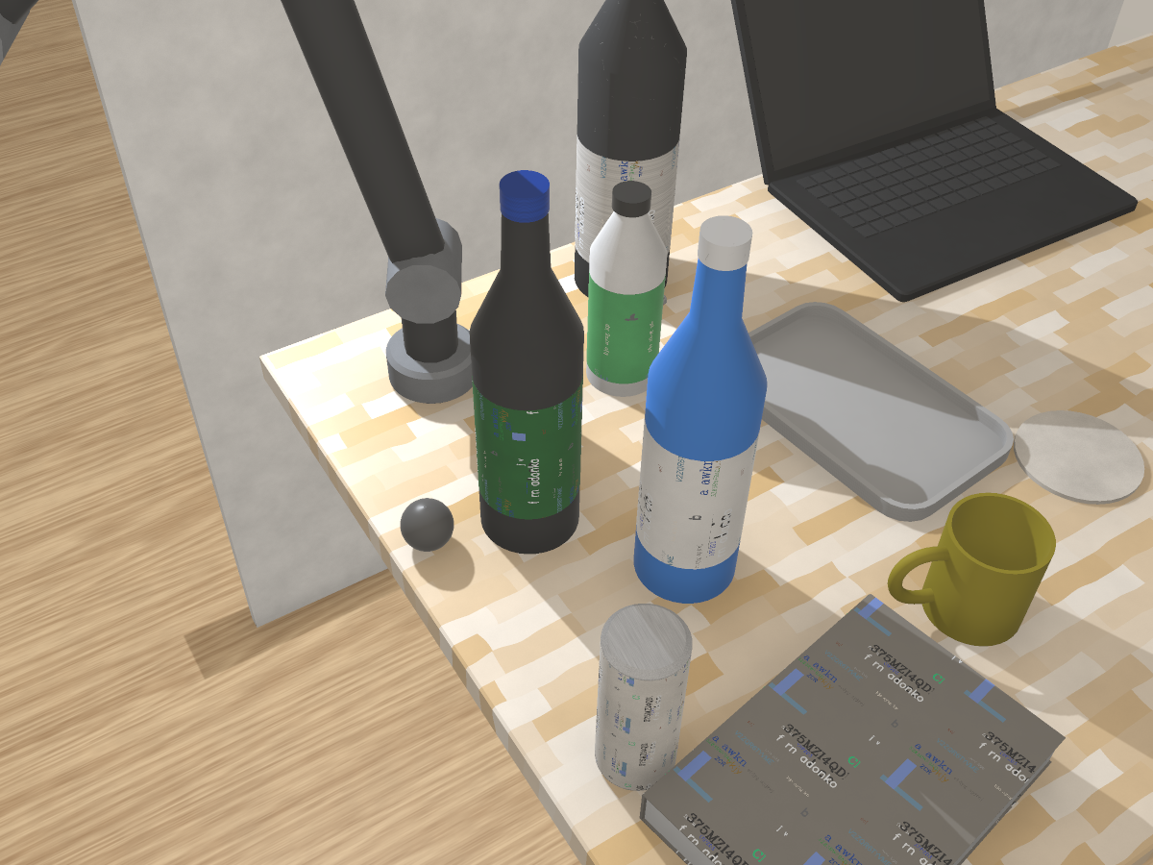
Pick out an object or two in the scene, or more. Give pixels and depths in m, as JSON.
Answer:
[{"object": "ball", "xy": [427, 525], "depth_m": 0.881}, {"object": "bottle", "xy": [625, 294], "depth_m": 0.952}]

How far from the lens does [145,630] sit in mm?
1829

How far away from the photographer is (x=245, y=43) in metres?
1.248

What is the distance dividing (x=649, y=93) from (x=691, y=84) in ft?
2.289

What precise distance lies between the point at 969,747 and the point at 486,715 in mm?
318

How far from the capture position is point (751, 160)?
5.865 feet

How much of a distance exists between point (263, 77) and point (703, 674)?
818 millimetres

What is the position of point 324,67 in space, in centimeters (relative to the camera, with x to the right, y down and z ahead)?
(-16.9, -24.5, 81.3)

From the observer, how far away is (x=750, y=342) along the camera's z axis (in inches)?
29.44

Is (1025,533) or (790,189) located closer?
(1025,533)

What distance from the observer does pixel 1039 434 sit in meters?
1.000

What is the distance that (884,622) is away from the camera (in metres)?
0.831

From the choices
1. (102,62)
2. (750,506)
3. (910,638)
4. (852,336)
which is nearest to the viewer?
(910,638)

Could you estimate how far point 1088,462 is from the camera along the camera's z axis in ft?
3.212

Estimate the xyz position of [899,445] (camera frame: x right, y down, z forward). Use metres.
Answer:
(0.264, 0.011, 0.991)

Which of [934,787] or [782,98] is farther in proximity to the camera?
[782,98]

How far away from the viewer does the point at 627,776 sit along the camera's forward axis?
75.7 centimetres

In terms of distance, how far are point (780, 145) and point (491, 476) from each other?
0.564 metres
